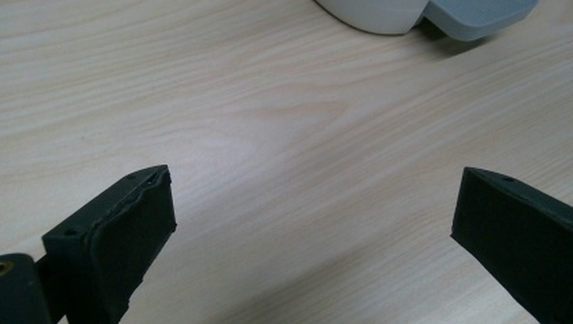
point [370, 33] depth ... 0.21 m
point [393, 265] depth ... 0.14 m
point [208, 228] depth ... 0.15 m
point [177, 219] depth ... 0.15 m
